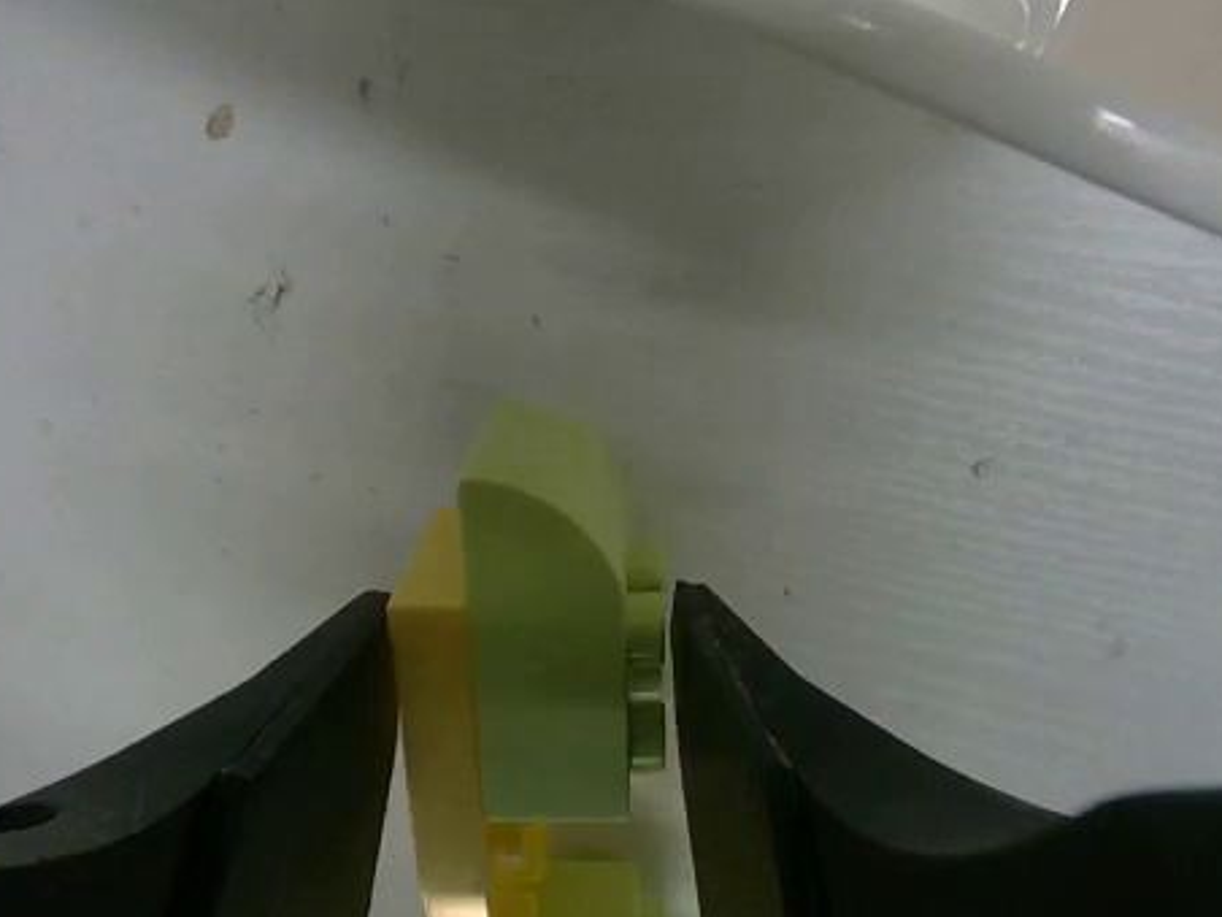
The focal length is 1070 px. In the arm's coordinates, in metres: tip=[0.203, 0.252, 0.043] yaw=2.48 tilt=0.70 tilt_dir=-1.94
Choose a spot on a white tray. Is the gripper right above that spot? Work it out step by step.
White tray: at (1177, 6)
Spot straight below the gripper: (535, 611)
Gap right in the picture ≈ 0.079 m
Gap up in the picture ≈ 0.078 m
Picture right, in the arm's axes = (cos(yaw), sin(yaw)) = (cos(2.48), sin(2.48)) = (-0.789, 0.614)
Picture up, in the arm's axes = (-sin(yaw), cos(yaw)) = (-0.614, -0.789)
Move = gap right * picture right + gap up * picture up = 0.079 * (-0.789, 0.614) + 0.078 * (-0.614, -0.789) = (-0.110, -0.013) m
New position = tip + move = (0.203, 0.252) + (-0.110, -0.013) = (0.093, 0.239) m
Length of the move = sqrt((-0.110)^2 + (-0.013)^2) = 0.111 m
Lined up (within 0.02 m)? 0.111 >= 0.02, so no
